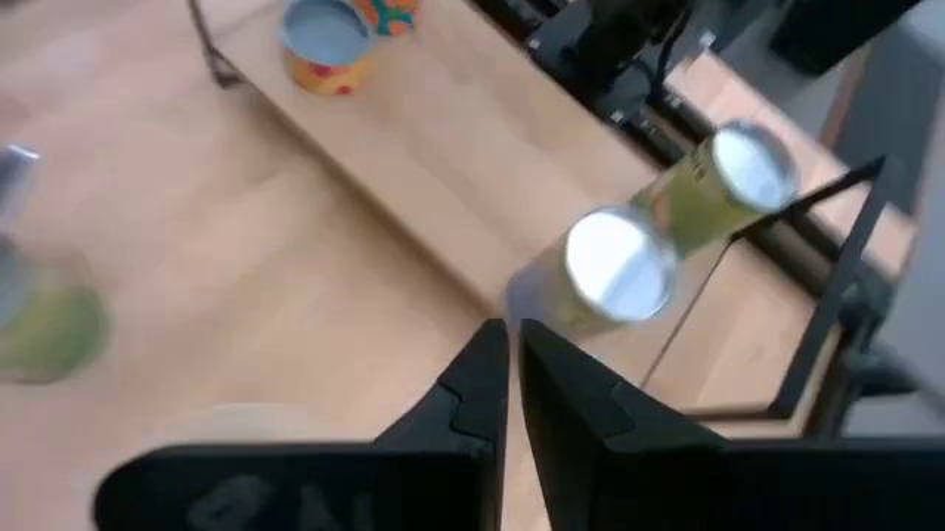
How far apart are the fingertips and the silvery-topped can near (620, 266)?
Answer: About 0.166 meters.
Checking: how far is the green can near (739, 170) from my camera right now?
Answer: About 0.307 meters.
State whether the green can near (739, 170) appears left or right of the gripper.
Answer: Right.
